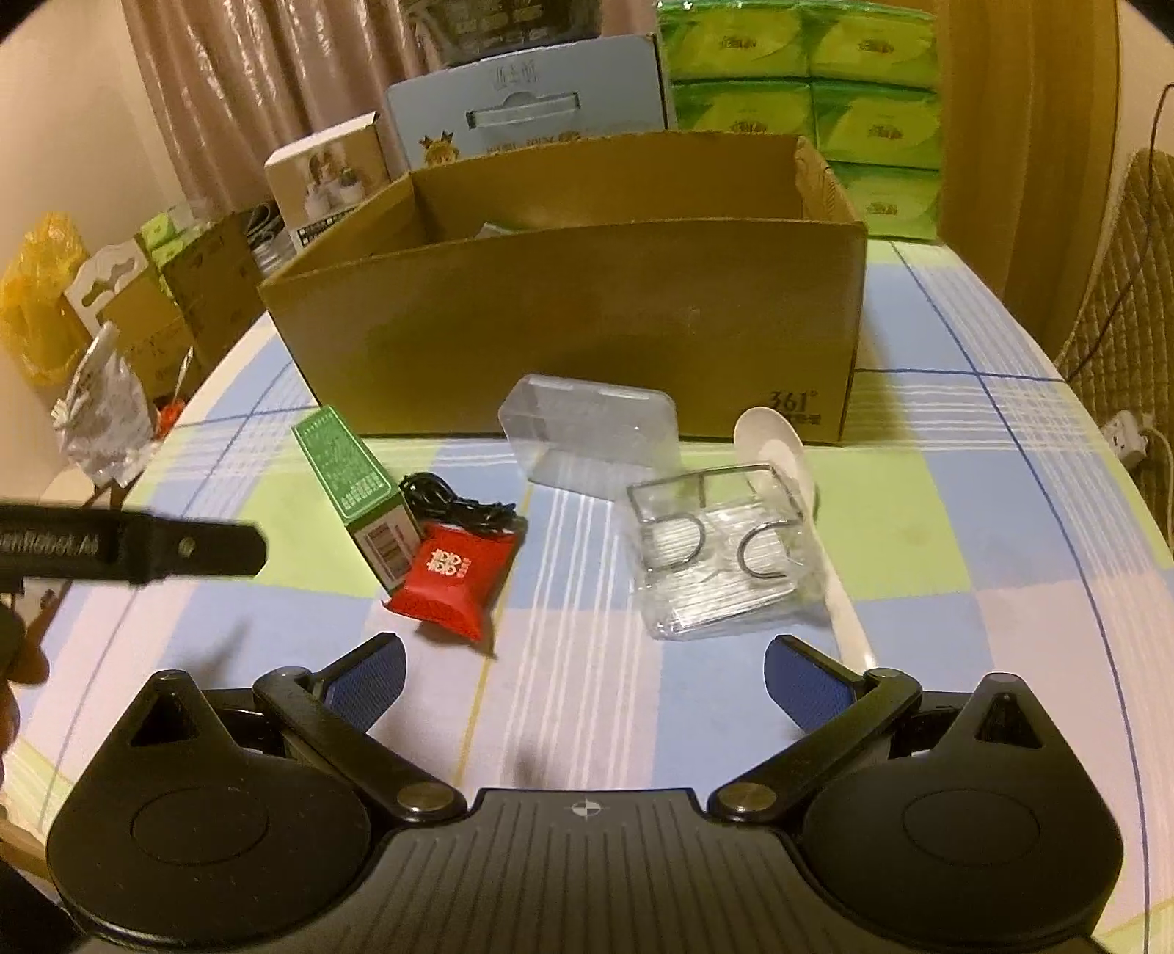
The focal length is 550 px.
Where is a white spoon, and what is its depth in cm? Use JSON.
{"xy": [764, 435], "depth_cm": 26.8}
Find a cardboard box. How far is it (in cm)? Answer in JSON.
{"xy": [695, 266], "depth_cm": 22.1}
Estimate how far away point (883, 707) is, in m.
0.07
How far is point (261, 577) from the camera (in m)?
0.29
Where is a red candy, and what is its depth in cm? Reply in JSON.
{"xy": [458, 568], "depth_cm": 24.2}
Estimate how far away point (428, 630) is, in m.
0.25
